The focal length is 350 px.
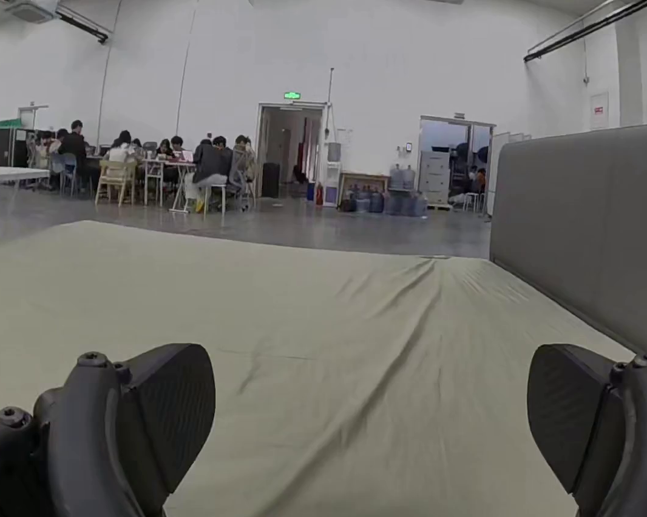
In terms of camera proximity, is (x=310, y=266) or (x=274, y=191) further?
(x=274, y=191)

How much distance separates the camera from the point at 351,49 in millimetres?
6351

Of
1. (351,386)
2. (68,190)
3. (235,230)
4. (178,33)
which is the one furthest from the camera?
(178,33)

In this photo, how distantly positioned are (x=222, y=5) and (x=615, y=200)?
8525mm

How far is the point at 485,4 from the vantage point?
5701 mm

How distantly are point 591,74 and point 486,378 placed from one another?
29.277 feet

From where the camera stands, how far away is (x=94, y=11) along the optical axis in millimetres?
6421

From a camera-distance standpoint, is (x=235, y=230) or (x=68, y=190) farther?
(x=68, y=190)

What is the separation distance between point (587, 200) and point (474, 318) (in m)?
0.433

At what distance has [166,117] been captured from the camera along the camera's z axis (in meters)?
7.020

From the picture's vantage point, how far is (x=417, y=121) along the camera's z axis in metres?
6.637

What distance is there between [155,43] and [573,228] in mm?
8996

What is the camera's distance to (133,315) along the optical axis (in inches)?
28.14

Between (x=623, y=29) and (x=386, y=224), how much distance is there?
275.77 inches

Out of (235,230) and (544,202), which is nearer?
(544,202)

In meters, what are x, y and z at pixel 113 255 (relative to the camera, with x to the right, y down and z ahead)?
(-0.746, 0.021, 1.098)

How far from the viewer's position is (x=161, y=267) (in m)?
1.049

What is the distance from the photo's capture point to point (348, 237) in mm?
4530

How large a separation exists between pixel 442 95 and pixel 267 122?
12.900 feet

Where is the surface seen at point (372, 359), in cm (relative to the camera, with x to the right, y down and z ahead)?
(8.7, 19.4, 63.7)

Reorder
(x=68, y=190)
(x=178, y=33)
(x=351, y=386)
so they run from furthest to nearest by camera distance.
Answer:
(x=178, y=33) > (x=68, y=190) > (x=351, y=386)

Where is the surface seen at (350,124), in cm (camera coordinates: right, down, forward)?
(53.0, -277.7, 677.1)

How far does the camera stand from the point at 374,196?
21.257 ft
